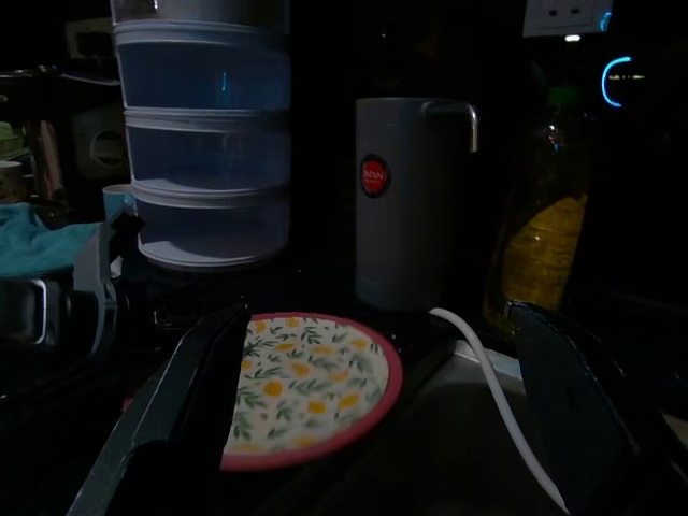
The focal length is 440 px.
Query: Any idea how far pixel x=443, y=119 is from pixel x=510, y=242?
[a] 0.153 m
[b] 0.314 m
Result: a
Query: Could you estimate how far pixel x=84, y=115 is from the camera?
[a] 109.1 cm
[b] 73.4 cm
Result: b
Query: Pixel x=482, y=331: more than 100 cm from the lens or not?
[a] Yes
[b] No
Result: b
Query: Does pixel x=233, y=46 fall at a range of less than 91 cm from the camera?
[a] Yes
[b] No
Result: a
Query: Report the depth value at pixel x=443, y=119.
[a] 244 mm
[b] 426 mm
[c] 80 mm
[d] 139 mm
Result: b
